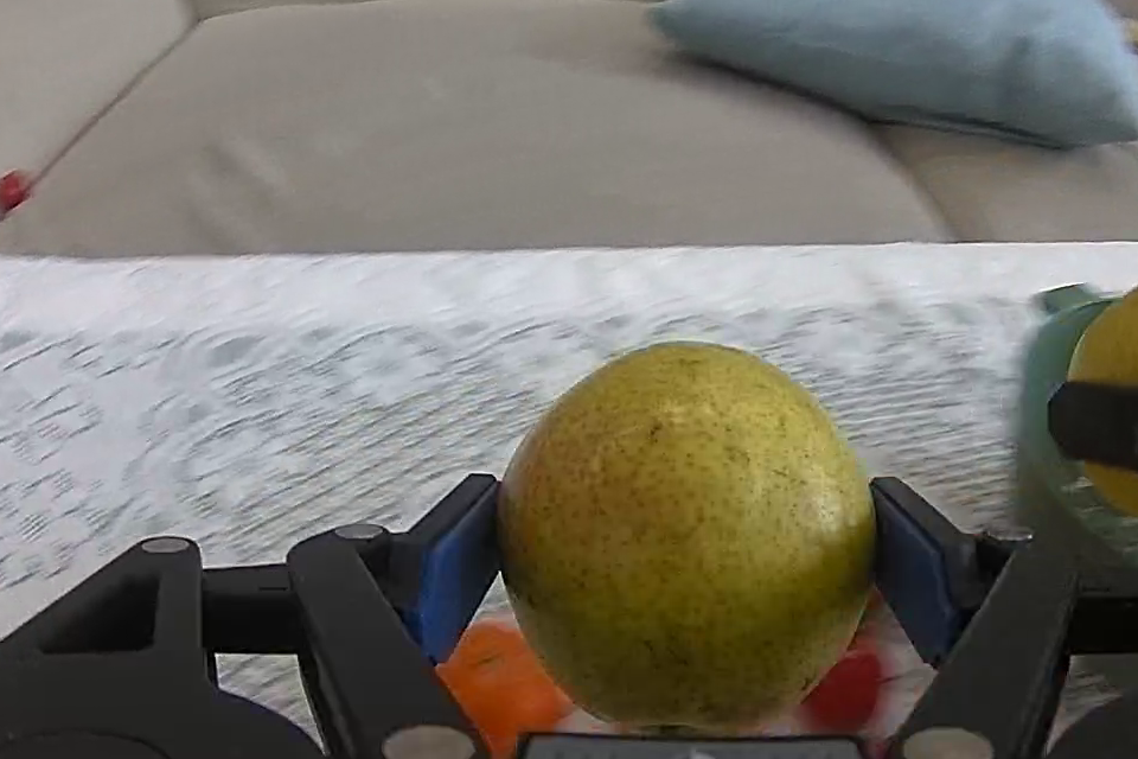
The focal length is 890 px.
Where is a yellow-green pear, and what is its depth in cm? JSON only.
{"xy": [685, 534], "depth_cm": 11.7}
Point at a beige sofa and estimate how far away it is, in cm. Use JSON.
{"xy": [449, 83], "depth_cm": 70.9}
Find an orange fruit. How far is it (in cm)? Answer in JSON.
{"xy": [497, 682], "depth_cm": 22.4}
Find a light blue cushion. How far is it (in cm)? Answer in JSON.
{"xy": [912, 42], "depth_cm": 72.2}
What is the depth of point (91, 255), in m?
0.473
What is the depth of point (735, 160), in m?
0.651
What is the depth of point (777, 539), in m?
0.119
